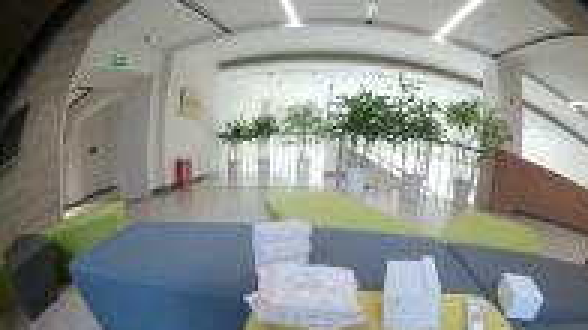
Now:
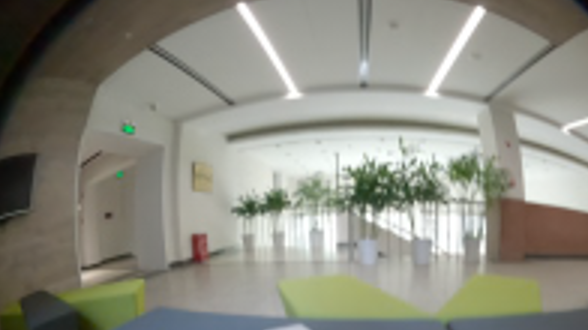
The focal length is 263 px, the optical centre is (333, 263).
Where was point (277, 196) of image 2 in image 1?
[266, 122]
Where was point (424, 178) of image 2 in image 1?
[421, 115]
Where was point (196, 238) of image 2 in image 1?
[180, 163]
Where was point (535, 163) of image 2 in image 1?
[536, 127]
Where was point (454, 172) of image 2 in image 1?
[453, 115]
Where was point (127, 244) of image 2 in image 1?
[110, 177]
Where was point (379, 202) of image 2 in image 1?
[372, 133]
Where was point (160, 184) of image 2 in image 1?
[147, 111]
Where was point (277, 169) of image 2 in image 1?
[267, 97]
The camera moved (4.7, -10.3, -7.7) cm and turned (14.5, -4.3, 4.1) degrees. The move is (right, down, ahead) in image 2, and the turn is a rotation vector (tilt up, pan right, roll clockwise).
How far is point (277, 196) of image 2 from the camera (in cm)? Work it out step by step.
Same point in image 1: (266, 122)
Lens distortion: too large to triangulate
Depth ≈ 601.2 cm
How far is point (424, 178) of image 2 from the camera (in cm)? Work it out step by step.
Same point in image 1: (421, 115)
Lens distortion: too large to triangulate
Depth ≈ 392.5 cm
